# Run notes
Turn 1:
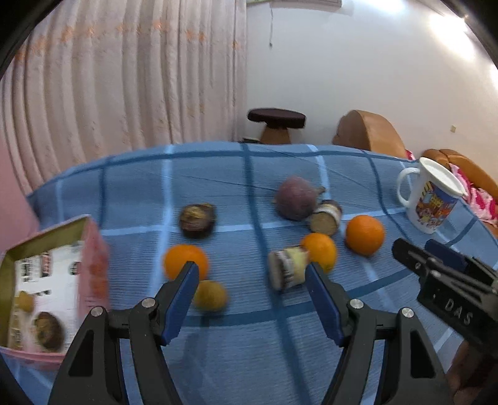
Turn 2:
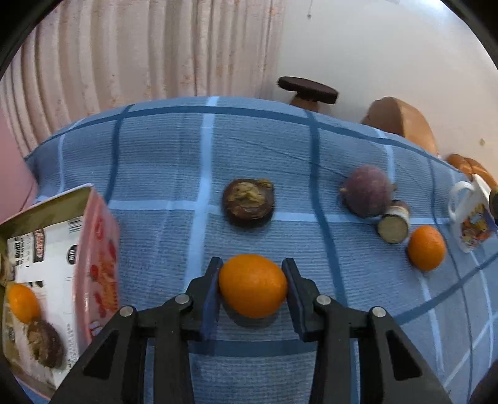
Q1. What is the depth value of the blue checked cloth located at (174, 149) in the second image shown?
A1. 16.5 centimeters

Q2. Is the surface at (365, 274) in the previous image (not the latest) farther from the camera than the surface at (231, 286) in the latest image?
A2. Yes

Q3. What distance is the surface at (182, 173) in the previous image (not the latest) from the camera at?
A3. 22.7 centimeters

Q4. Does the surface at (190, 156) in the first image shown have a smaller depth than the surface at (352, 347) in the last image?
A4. No

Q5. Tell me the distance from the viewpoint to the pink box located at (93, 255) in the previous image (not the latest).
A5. 13.1 centimeters

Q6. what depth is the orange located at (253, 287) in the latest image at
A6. 9.0 centimeters

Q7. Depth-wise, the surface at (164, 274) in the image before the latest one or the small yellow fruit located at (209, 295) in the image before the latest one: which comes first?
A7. The small yellow fruit located at (209, 295) in the image before the latest one

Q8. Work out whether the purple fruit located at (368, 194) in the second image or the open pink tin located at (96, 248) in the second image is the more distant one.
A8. The purple fruit

